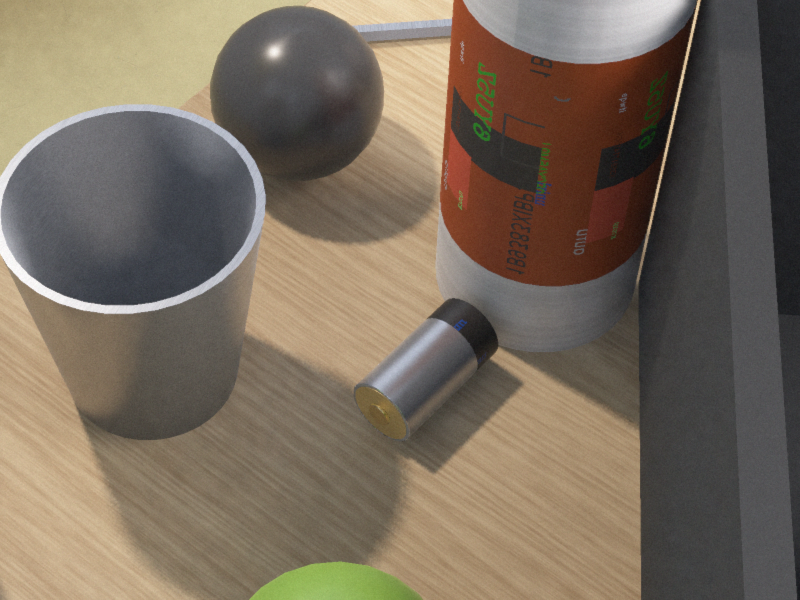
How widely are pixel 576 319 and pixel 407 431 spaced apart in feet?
0.250

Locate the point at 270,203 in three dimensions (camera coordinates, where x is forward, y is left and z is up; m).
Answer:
(0.695, 0.050, 0.038)

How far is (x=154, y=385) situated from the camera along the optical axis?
0.592 meters

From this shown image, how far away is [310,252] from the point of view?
681 millimetres

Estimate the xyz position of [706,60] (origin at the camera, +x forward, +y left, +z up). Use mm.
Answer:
(536, -92, 72)

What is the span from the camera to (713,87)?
0.517 meters

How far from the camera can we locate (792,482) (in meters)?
0.622

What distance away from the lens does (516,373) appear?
65.0 cm

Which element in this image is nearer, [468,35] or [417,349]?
[468,35]

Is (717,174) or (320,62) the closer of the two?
(717,174)

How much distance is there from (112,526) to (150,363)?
0.066 meters

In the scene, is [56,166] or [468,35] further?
[56,166]

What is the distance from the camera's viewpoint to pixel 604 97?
0.549m

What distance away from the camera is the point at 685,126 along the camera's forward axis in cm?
57.3

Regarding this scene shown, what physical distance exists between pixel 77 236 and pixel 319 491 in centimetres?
12.2

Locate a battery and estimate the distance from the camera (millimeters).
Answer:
[426, 369], 619 millimeters

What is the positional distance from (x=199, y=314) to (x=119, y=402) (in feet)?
0.195

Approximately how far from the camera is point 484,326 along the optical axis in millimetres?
633
